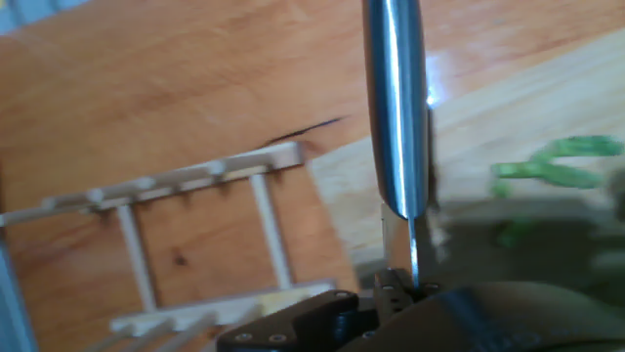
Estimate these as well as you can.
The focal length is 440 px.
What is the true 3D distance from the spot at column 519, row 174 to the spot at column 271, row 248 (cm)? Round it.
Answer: Around 19 cm, point to point.
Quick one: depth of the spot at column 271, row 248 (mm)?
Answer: 361 mm from the camera.
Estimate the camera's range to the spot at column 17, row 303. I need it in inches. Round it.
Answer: Roughly 18 in from the viewpoint.
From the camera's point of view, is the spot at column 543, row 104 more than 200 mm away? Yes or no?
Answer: yes
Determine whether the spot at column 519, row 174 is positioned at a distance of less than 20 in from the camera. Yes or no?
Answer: yes
